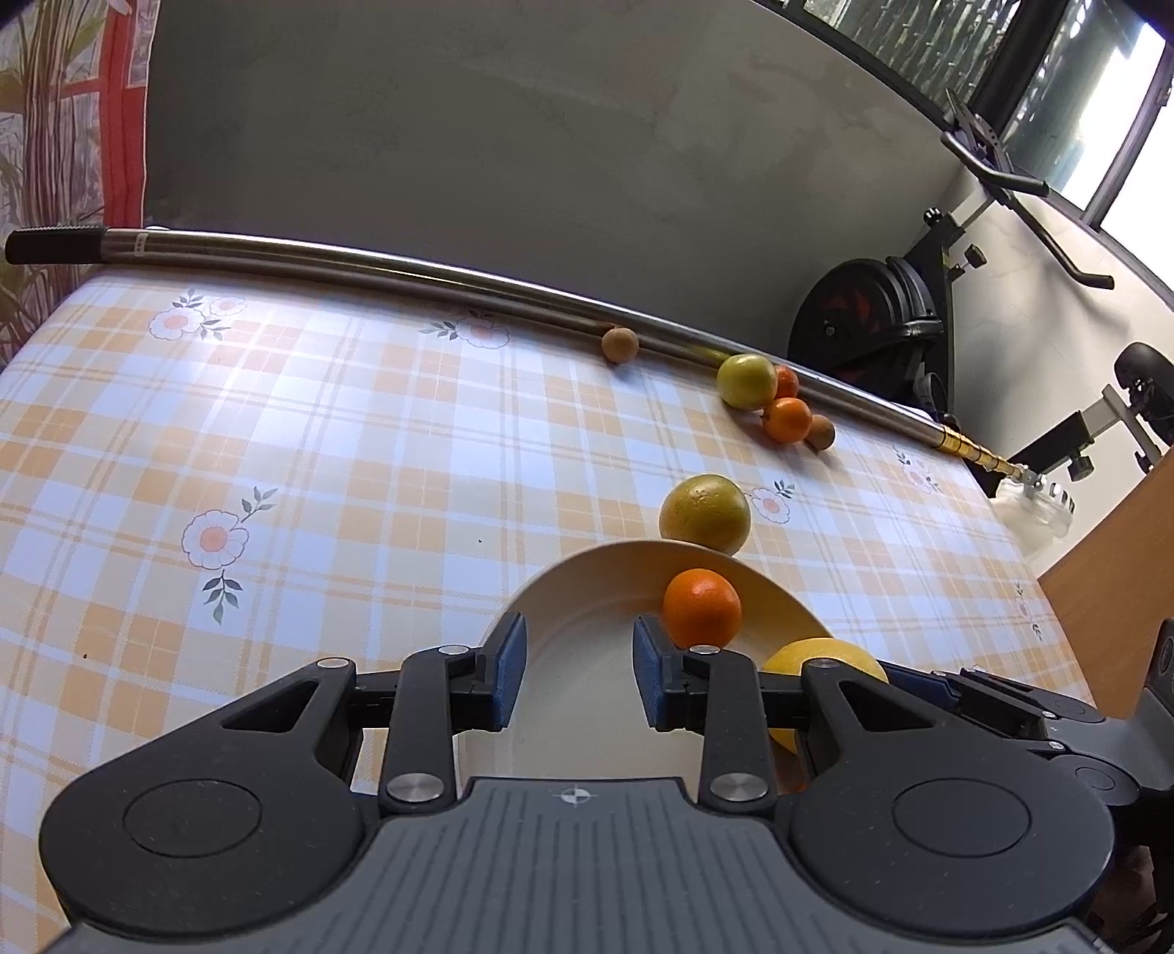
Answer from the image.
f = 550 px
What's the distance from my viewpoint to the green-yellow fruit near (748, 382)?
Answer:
Approx. 391 millimetres.
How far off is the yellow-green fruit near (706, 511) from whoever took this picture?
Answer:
Approx. 261 millimetres.
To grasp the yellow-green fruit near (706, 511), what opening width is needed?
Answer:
Approx. 45 millimetres.
